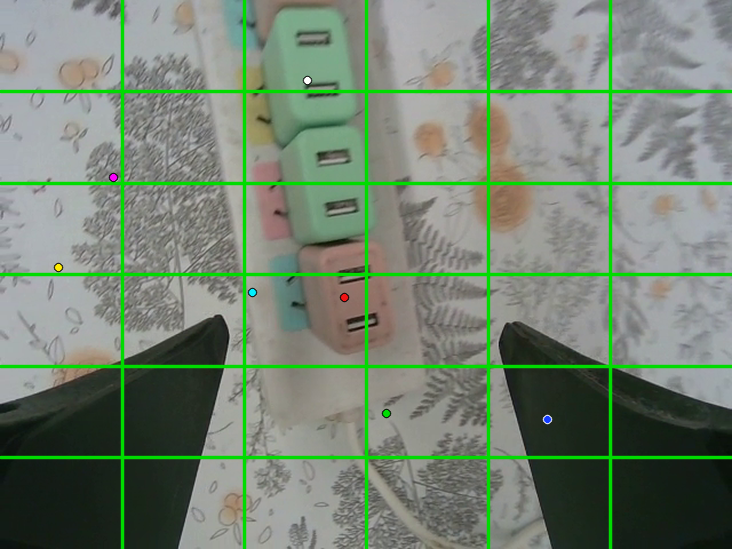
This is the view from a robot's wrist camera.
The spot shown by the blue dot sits 11.1 cm from the camera.
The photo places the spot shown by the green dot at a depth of 25.2 cm.
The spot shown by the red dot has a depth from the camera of 16.5 cm.
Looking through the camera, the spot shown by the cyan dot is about 19.9 cm away.
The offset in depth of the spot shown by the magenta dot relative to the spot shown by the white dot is 4.8 cm.
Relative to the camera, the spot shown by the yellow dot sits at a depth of 20.1 cm.
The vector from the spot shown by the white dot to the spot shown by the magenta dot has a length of 11.0 cm.
